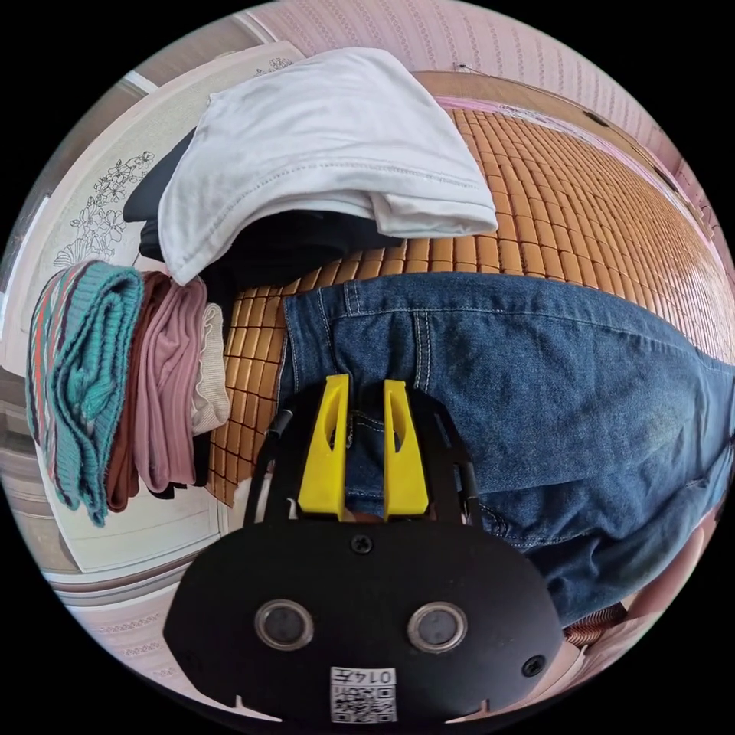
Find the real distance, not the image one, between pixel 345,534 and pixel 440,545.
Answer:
2.5 centimeters
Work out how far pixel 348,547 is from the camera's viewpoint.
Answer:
4.5 centimeters
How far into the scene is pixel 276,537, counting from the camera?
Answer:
4.5 centimeters
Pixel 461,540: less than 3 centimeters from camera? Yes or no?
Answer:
no
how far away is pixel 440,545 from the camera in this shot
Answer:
4.5 centimeters
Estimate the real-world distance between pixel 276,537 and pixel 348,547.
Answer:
2.0 centimeters
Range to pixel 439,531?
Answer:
4.8 centimeters
